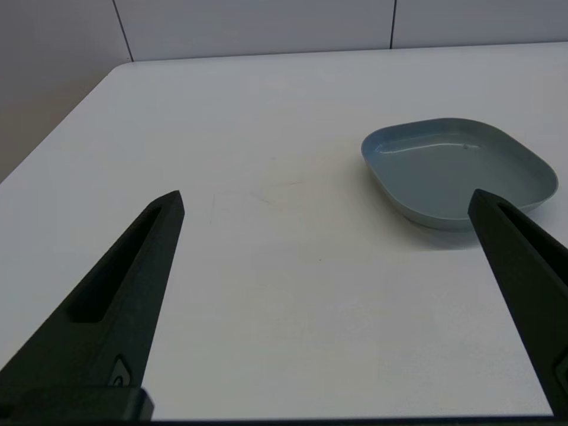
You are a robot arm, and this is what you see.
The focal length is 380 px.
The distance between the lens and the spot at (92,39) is 60cm.
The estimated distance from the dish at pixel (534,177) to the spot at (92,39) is 62cm.
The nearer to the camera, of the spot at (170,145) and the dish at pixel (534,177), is the dish at pixel (534,177).
